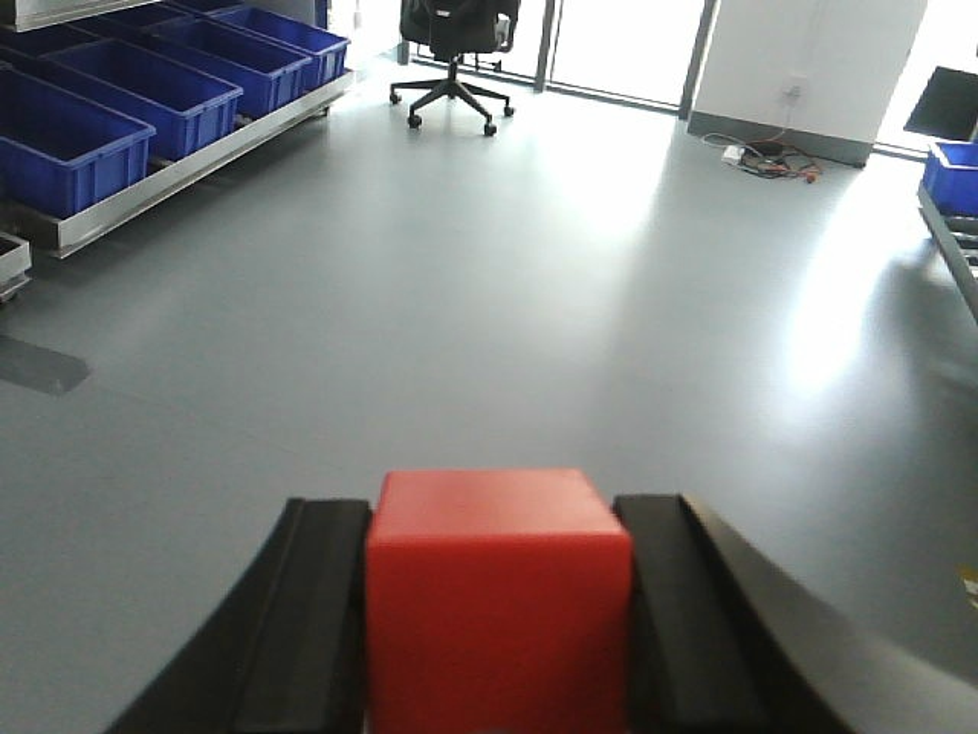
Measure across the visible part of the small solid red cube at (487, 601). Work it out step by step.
Physical size ~ 3.2 cm
Edge pixels: (367, 601), (627, 601)
Size in pixels = 627 - 367 = 260 px
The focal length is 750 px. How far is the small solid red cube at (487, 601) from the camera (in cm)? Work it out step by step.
Distance from the camera = focal length * physical size / size in pixels = 750 * 3.2 / 260 = 9.2 cm
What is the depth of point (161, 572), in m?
1.31
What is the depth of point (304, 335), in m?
1.98
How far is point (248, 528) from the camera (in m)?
1.42
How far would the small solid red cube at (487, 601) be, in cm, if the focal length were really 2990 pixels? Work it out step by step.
Distance from the camera = focal length * physical size / size in pixels = 2990 * 3.2 / 260 = 36.8 cm
